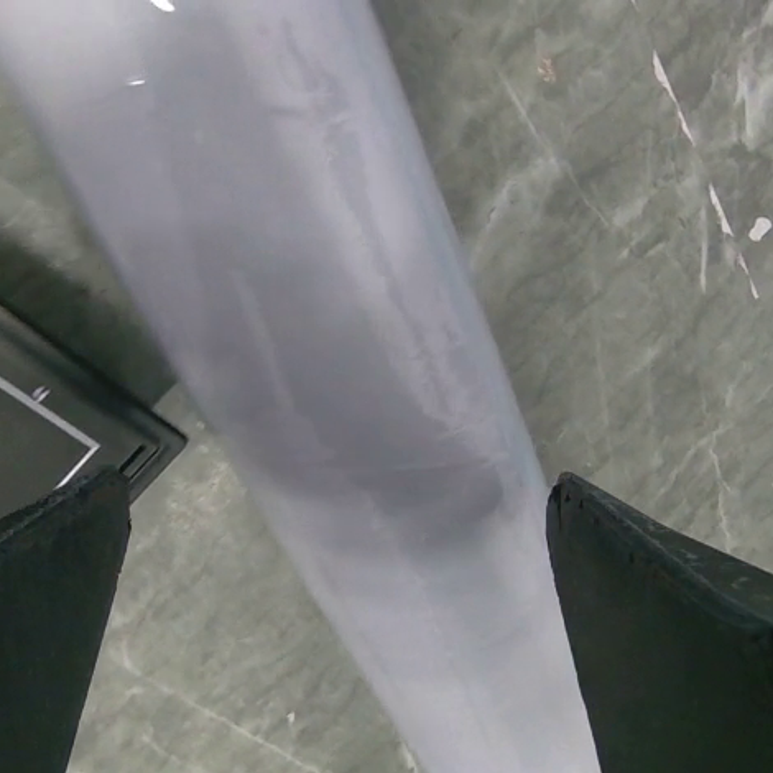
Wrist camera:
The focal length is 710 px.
**Is it false that the long pale-grey tube at pixel (221,114) sits left of the photo's centre?**
no

**If the long pale-grey tube at pixel (221,114) were dragged vertically to the bottom of the photo, would the bottom-left quarter contain it?**
yes

